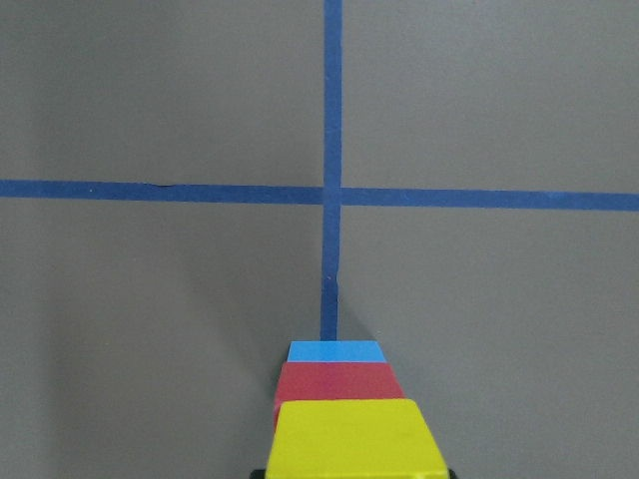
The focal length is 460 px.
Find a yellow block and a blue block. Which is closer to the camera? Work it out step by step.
Yellow block: at (353, 438), depth ~ 14.7 cm
Blue block: at (305, 351), depth ~ 24.6 cm
Depths: 14.7 < 24.6
Closer to the camera: yellow block
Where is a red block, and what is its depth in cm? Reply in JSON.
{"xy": [305, 381], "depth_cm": 19.7}
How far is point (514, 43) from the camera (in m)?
0.257
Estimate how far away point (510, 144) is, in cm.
26.1
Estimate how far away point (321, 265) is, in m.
0.267
